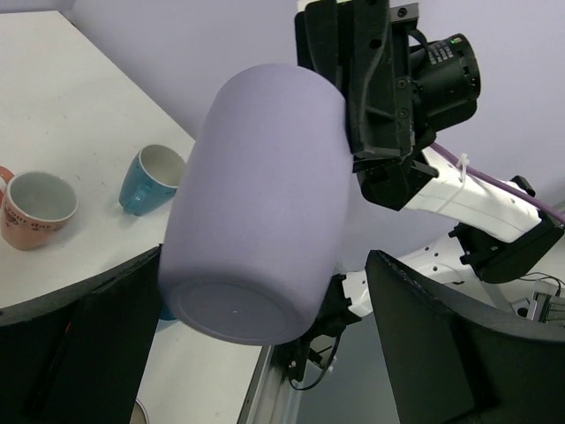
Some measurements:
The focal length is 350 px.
how far do the fingers have to go forward to get to the blue cup located at (139, 185) -> about 25.9 centimetres
What is the depth gap between the gripper fingertips and the salmon-pink mug located at (40, 202), along the approach direction only? -> about 18.8 centimetres
What lateral correction lines the TCP up with the blue cup located at (139, 185)? -> left 19.8 centimetres
